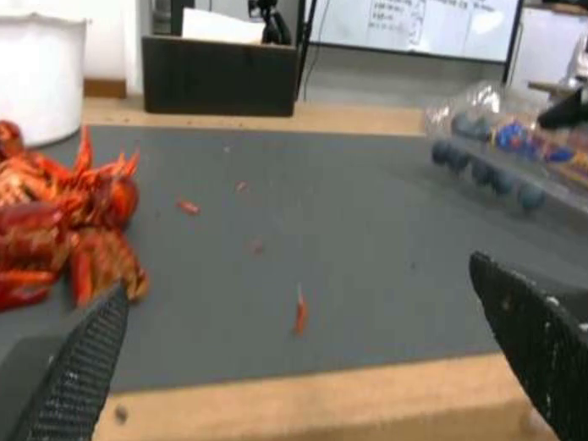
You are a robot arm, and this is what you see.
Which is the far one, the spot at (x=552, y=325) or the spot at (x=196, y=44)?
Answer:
the spot at (x=196, y=44)
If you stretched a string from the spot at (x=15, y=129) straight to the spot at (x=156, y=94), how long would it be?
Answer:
10.5 inches
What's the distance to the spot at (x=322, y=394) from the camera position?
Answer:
6.5 inches
